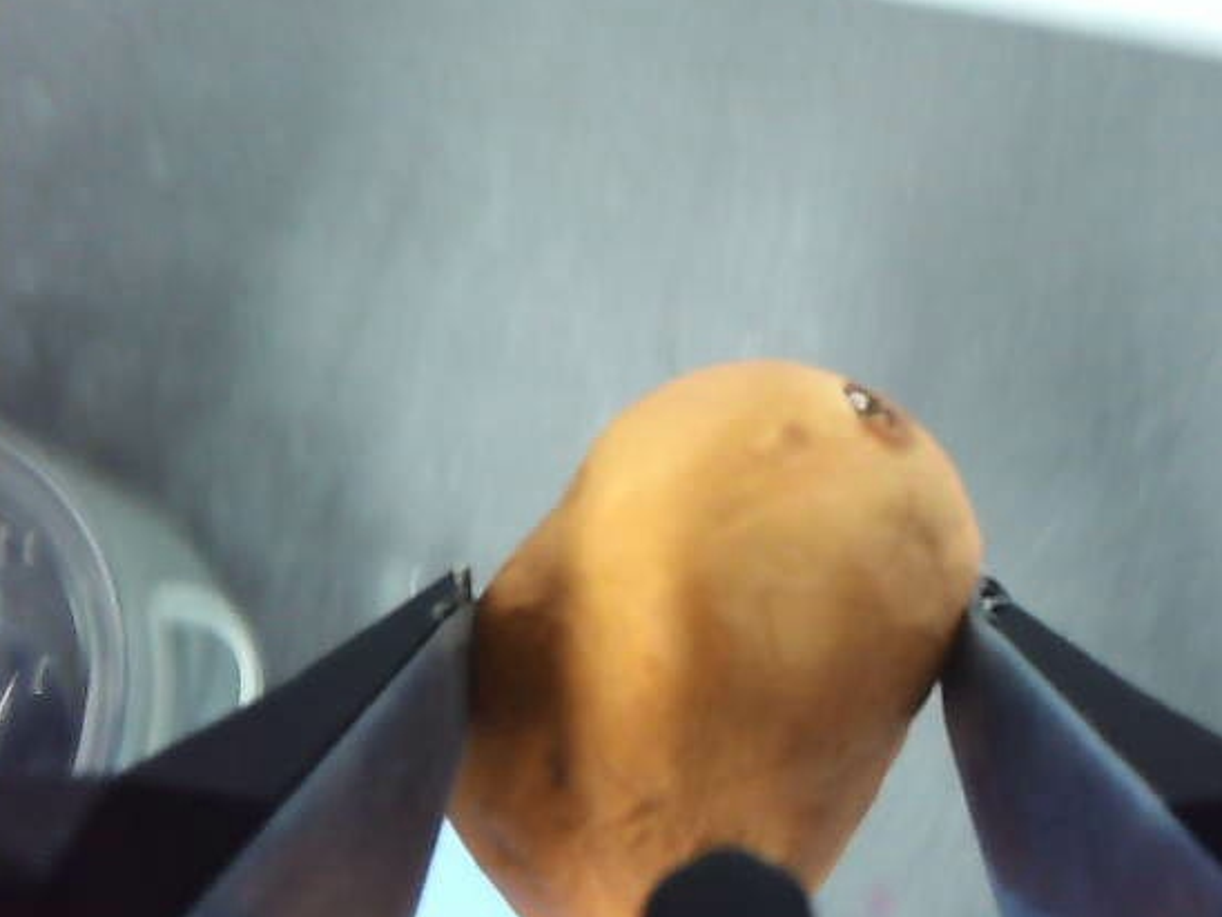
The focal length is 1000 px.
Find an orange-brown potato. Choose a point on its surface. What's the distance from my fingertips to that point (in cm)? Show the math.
Where the fingertips would meet: at (710, 592), depth ≈ 13.4 cm
Orange-brown potato: at (716, 636), depth ≈ 9.9 cm
Ahead = object depth - fingertip depth = 9.9 - 13.4 = -3.5 cm
Right of the fingertips ≈ 0.1 cm
Down from the fingertips ≈ -0.2 cm
Total distance = √(ahead² + right² + down²) = √((-3.5)² + 0.1² + (-0.2)²) = 3.5 cm
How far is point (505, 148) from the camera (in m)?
0.559
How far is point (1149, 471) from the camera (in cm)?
51.8
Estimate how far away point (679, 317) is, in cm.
52.9
